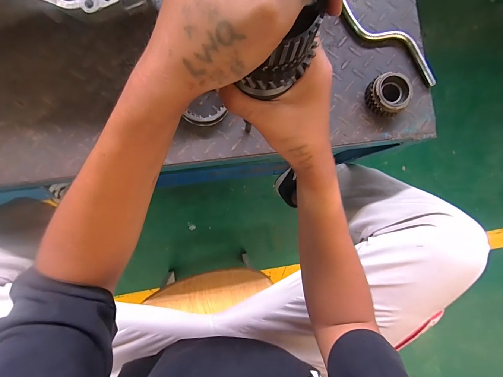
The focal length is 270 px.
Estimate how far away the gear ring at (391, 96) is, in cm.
43.7
